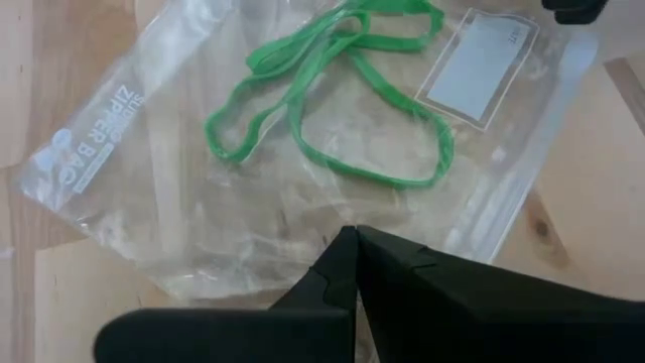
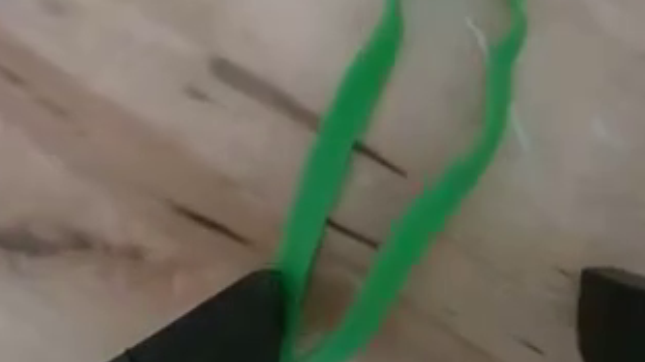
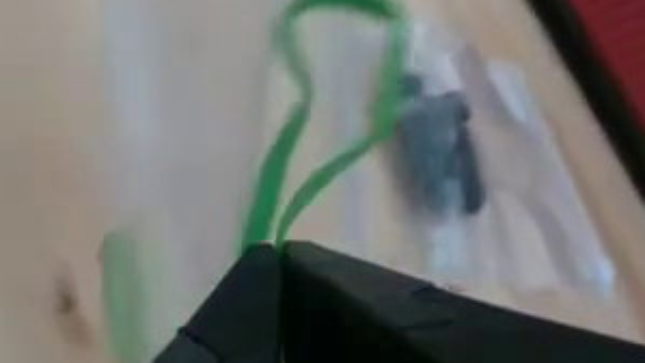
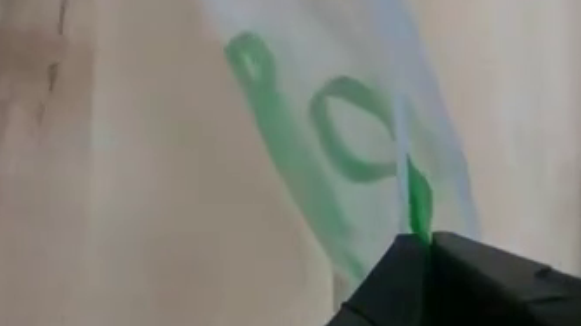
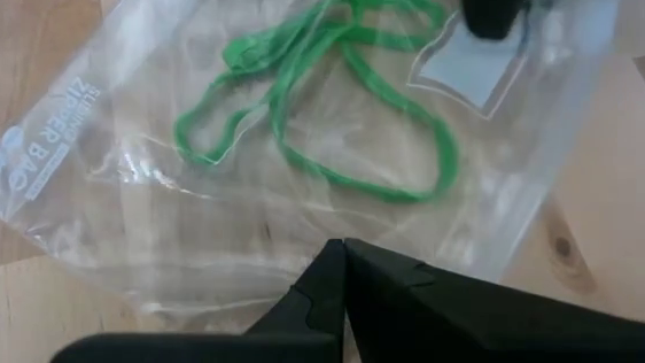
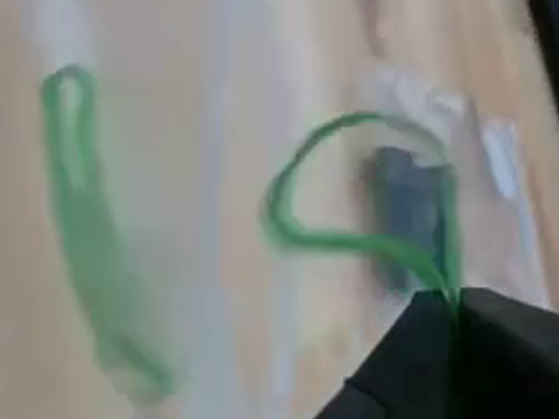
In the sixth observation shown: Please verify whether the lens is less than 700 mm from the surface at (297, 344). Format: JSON {"answer": true}
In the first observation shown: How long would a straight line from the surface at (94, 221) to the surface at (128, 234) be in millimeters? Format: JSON {"answer_mm": 14}
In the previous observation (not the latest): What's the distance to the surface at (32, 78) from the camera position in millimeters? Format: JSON {"answer_mm": 134}
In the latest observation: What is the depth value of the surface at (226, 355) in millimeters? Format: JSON {"answer_mm": 294}
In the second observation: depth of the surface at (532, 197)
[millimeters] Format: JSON {"answer_mm": 94}
